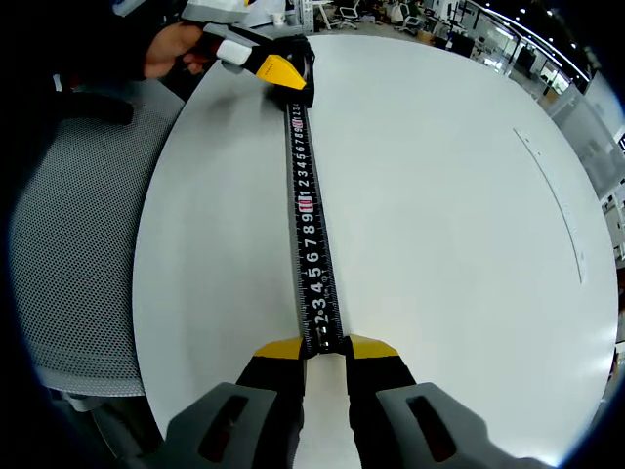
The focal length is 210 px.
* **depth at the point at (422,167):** 17.4 cm
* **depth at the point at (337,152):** 18.1 cm
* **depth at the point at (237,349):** 12.6 cm
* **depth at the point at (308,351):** 10.6 cm
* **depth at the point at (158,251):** 15.4 cm
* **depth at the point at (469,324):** 12.3 cm
